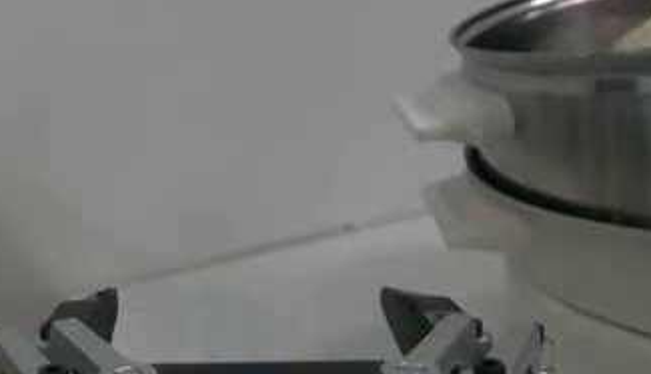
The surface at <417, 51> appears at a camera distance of 67 centimeters.
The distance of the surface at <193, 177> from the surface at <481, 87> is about 41 centimeters.
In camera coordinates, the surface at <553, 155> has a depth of 32 centimeters.
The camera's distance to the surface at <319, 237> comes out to 72 centimeters.
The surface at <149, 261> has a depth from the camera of 72 centimeters.
